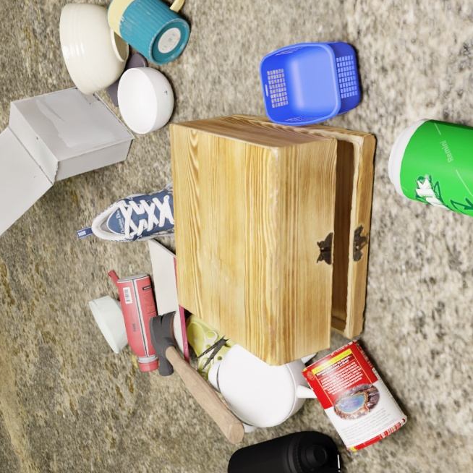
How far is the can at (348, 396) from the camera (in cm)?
87.1
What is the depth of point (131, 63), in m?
1.137
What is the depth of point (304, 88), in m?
0.786
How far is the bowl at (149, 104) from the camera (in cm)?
107.5
